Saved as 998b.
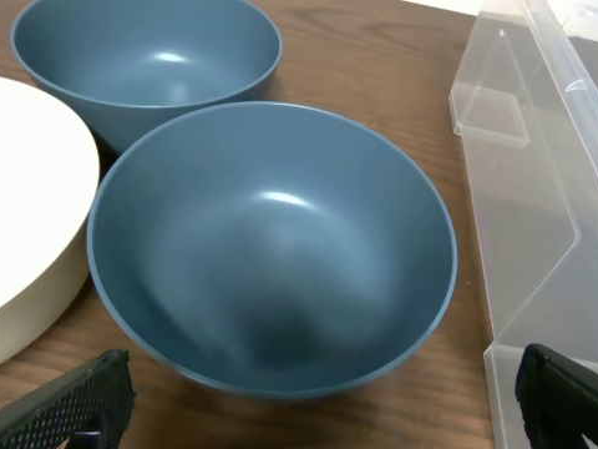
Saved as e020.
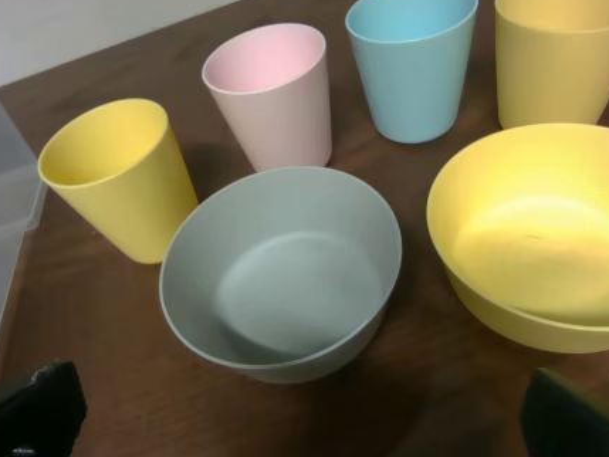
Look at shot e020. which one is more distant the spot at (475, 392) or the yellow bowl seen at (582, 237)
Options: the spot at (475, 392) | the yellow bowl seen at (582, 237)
the yellow bowl seen at (582, 237)
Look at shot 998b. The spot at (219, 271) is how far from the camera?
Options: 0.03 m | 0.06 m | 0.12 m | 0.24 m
0.24 m
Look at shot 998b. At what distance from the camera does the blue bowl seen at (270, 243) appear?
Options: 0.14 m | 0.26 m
0.26 m
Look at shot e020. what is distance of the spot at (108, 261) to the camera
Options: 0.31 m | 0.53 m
0.31 m
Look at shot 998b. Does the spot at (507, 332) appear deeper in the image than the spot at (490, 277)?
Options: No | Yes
No
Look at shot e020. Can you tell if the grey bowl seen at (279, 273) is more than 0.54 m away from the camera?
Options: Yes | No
No
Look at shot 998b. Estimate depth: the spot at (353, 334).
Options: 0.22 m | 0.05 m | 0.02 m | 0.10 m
0.22 m
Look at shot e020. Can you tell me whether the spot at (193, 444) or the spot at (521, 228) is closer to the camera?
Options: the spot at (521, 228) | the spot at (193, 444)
the spot at (193, 444)
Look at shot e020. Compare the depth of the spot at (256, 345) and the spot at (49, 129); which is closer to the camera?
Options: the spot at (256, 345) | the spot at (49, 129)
the spot at (256, 345)
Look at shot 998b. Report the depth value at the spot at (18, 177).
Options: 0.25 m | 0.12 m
0.25 m
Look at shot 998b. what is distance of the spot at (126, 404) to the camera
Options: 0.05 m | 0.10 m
0.10 m
